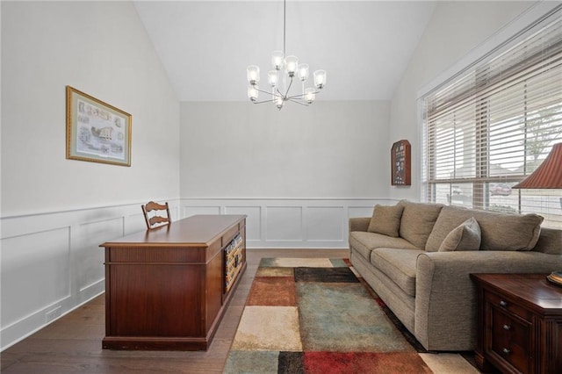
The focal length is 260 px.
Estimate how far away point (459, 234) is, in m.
1.923
